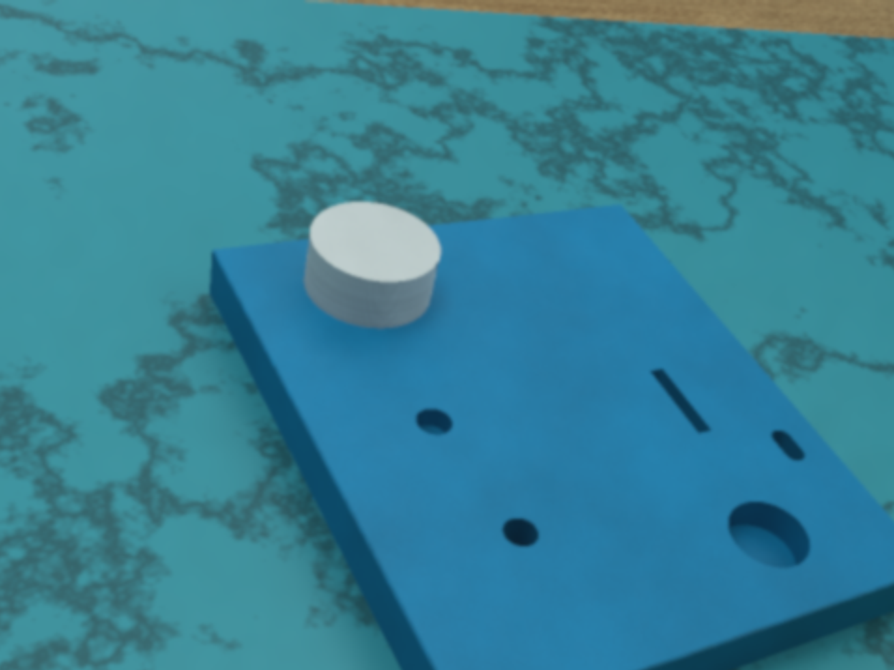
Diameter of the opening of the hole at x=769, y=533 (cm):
2.1
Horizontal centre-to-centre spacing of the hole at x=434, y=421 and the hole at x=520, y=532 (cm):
3.9
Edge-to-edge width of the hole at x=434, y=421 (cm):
0.9
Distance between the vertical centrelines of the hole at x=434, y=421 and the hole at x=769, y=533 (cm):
8.7
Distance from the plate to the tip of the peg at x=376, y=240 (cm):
1.5
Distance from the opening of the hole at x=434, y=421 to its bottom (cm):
0.6
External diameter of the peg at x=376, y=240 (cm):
3.4
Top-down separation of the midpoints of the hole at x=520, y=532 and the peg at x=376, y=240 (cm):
9.1
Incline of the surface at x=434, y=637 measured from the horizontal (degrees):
0
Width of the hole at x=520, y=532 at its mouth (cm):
0.9
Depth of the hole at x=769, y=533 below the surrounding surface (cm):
0.9
